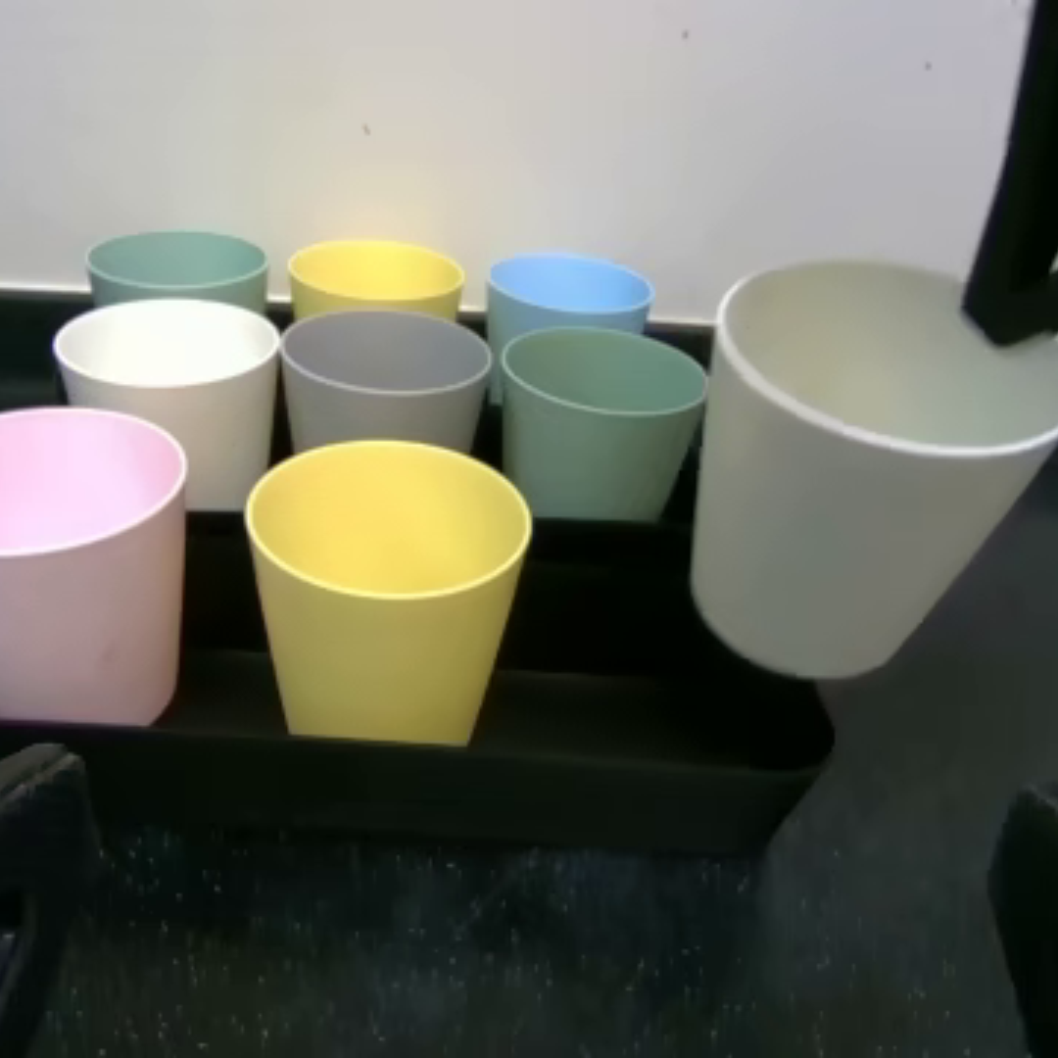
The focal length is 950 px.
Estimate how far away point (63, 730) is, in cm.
25.6
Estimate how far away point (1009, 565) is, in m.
0.45
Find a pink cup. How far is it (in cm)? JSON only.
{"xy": [27, 504], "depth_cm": 29.9}
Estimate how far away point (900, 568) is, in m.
0.21
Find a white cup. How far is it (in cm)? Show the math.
Position in the image: (830, 377)
Edge pixels: (705, 617), (959, 282)
Apparent size = √((959 - 705)² + (617 - 282)²) = 420 px
Real size ≈ 10.1 cm
Distance = focal length · real size / apparent size = 950 · 10.1 / 420 = 22.8 cm
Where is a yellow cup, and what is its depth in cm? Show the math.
Position in the image: (386, 524)
Edge pixels: (372, 739), (395, 443)
Apparent size = √((395 - 372)² + (739 - 443)²) = 297 px
Real size ≈ 9.2 cm
Distance = focal length · real size / apparent size = 950 · 9.2 / 297 = 29.4 cm
